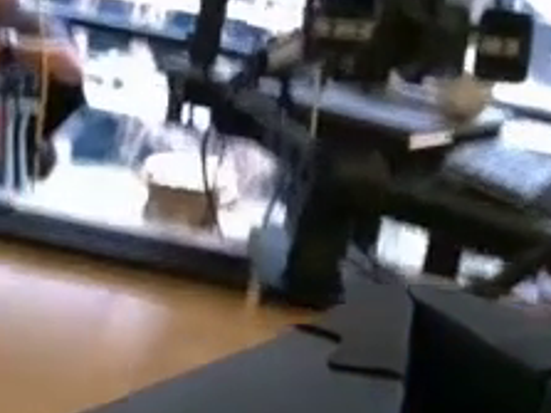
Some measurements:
What's the depth of the spot at (x=515, y=201) in this frame?
(A) 109.7 inches
(B) 77.9 inches
(C) 39.3 inches
(D) 55.3 inches
(C)

Is the separation between the spot at (x=77, y=243) and the camera under 20 inches?
(A) Yes
(B) No
(B)

Measure the spot at (x=112, y=221) to the spot at (x=119, y=1), straight line.
(A) 84.7 inches
(B) 39.9 inches
(A)

The spot at (x=492, y=169) and the spot at (x=119, y=1): which one is nearer to the camera?
(A) the spot at (x=492, y=169)
(B) the spot at (x=119, y=1)
(A)

depth of the spot at (x=112, y=221)
(A) 15.8 inches
(B) 50.1 inches
(C) 23.2 inches
(D) 34.1 inches
(D)

Need the farther of the spot at (x=324, y=28) and the spot at (x=119, y=60) from the camera.
(A) the spot at (x=119, y=60)
(B) the spot at (x=324, y=28)
(A)

